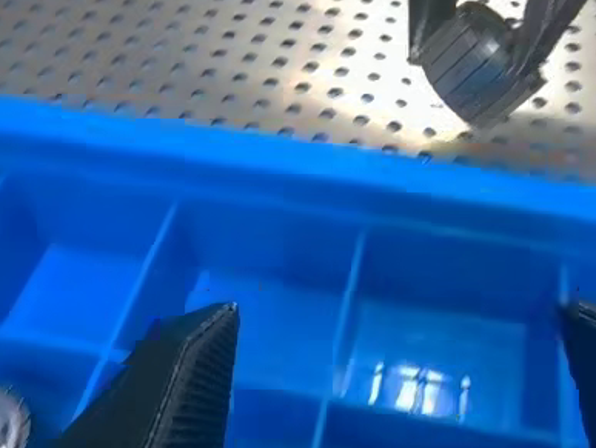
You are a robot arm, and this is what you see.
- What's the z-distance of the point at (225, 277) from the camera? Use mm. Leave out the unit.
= 198
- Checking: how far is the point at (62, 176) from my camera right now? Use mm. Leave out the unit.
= 184
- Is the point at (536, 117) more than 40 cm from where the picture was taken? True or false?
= False
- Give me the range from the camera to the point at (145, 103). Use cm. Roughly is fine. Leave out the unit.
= 28
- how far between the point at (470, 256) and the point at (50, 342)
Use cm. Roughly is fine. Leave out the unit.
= 11
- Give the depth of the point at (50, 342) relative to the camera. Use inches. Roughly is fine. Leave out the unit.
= 6
